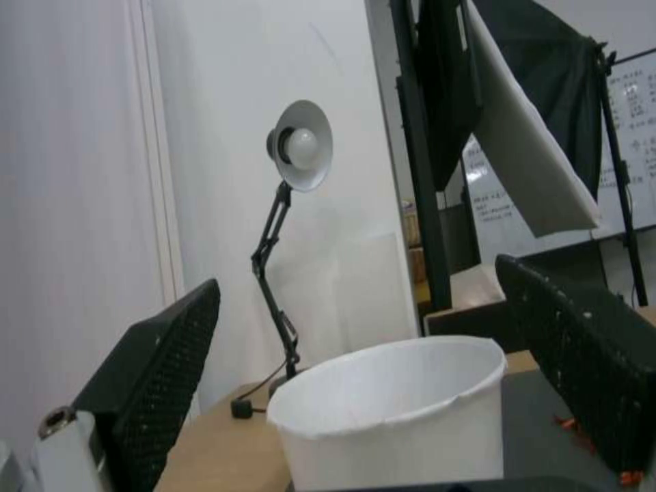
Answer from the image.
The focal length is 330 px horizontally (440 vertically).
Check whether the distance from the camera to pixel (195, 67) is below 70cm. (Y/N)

N

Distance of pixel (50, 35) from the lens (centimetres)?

101cm

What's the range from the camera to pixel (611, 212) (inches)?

93in

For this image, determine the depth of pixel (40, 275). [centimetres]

99cm

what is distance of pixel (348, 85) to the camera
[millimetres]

891mm

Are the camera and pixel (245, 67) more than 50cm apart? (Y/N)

Y

